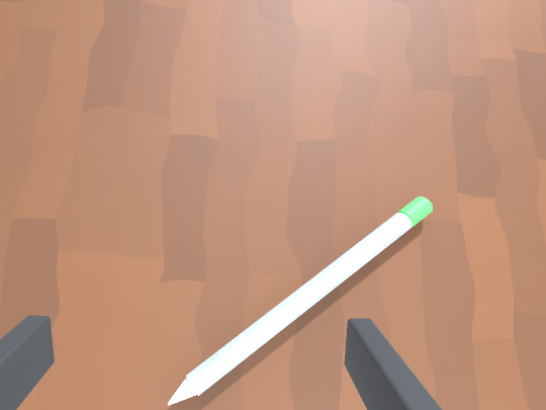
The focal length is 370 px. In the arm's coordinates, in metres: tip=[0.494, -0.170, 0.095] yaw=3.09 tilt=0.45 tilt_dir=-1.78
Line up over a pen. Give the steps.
Pen: at (300, 301)
Where the gripper would land: (199, 333)
Gap right in the image ≈ 0.041 m
Gap up in the image ≈ 0.013 m
Image right, in the arm's axes = (cos(yaw), sin(yaw)) = (cos(3.09), sin(3.09)) = (-0.999, 0.052)
Image up, in the arm's axes = (-sin(yaw), cos(yaw)) = (-0.052, -0.999)
Move = gap right × image right + gap up × image up = 0.041 × (-0.999, 0.052) + 0.013 × (-0.052, -0.999) = (-0.042, -0.011) m
Target = tip + move = (0.494, -0.170) + (-0.042, -0.011) = (0.452, -0.181) m
Length of the move = √((-0.042)² + (-0.011)²) = 0.043 m
Lined up before the move (within 0.02 m)? 0.043 ≥ 0.02, so no
